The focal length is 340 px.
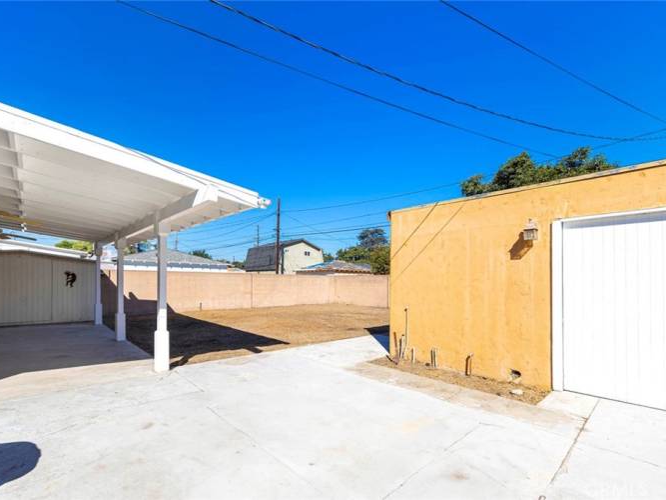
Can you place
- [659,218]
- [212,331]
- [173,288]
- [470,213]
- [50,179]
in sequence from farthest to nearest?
[173,288] > [212,331] > [470,213] > [50,179] > [659,218]

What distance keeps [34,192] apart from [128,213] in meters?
1.45

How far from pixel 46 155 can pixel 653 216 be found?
7.05 metres

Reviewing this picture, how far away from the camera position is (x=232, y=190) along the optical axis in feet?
16.2

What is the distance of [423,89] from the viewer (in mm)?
6449

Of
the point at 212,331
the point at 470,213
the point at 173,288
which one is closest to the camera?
the point at 470,213

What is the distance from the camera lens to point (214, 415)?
3.95 meters

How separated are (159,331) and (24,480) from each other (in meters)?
3.33

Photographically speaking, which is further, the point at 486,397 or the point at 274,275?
the point at 274,275

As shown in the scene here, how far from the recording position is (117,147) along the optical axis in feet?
12.5

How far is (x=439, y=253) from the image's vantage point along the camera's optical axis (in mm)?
6215

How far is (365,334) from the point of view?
1030 cm

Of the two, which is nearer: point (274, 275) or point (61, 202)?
point (61, 202)

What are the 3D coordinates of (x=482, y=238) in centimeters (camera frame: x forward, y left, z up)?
(557, -249, 18)

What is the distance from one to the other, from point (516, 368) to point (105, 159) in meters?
6.08

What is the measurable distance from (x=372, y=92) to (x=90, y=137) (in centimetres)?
520

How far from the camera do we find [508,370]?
5.15 meters

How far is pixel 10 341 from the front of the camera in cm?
883

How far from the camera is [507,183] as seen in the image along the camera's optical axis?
56.1 ft

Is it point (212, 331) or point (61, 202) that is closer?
point (61, 202)

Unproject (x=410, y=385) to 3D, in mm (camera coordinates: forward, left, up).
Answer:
(5133, -1194, -2062)

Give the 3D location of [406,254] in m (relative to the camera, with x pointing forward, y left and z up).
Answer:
(6.90, -1.52, -0.10)

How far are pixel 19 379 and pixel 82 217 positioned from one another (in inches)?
134
